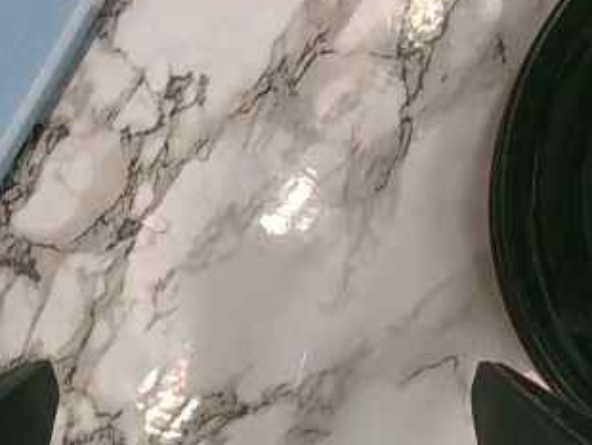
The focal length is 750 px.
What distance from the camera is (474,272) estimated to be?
0.20 meters

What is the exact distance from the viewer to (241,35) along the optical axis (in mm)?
208

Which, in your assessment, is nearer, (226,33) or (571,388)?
(571,388)

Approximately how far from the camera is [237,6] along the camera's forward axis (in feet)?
0.68

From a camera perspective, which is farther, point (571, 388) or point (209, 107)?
point (209, 107)

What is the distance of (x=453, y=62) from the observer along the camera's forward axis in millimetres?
202

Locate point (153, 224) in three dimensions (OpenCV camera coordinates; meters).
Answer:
(-0.040, 0.001, 0.212)

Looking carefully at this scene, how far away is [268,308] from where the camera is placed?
0.21m

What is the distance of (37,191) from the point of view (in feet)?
0.71

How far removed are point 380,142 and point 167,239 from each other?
6.5 cm

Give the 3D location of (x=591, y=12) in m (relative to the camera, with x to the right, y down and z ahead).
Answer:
(0.067, -0.048, 0.174)

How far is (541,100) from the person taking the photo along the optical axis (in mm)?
178

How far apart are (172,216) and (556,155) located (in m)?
0.10

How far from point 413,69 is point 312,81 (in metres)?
0.03

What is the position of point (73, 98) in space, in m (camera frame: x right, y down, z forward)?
(-0.063, -0.035, 0.213)

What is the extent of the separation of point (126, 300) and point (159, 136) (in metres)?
0.05

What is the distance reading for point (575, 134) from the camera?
0.18 meters

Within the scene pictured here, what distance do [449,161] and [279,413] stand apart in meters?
0.09

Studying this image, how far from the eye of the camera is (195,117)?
0.688ft

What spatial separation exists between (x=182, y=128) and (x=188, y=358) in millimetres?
65
